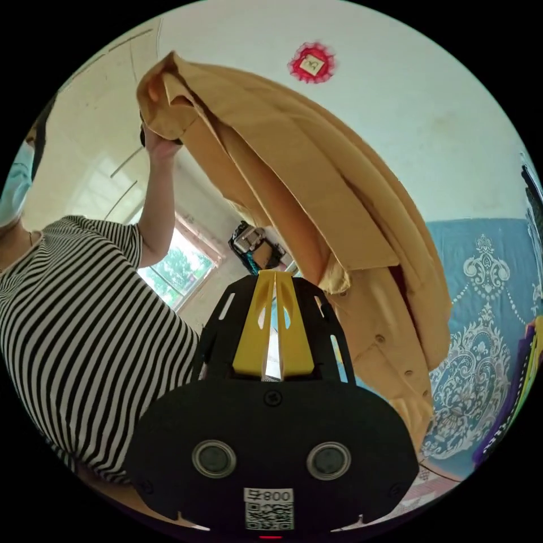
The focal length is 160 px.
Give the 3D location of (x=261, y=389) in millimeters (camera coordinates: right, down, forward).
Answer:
(-4, 39, 46)

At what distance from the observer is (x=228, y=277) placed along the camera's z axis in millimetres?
4198

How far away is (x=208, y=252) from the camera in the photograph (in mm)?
3906

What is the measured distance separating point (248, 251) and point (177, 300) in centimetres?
256.9

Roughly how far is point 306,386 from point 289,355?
0.063 ft

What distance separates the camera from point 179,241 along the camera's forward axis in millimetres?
3843

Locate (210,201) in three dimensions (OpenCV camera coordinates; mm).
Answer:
(-1673, -1964, 3727)

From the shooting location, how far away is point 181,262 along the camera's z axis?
3925 millimetres

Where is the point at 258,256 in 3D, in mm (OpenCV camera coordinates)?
(-332, -444, 3535)

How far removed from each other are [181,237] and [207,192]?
1.424m

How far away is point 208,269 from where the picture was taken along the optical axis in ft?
13.490

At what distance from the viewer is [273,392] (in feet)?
0.152

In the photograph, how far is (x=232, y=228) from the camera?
12.939 ft

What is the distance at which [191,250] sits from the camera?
3.951 m

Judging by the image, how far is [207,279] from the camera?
406.8 cm
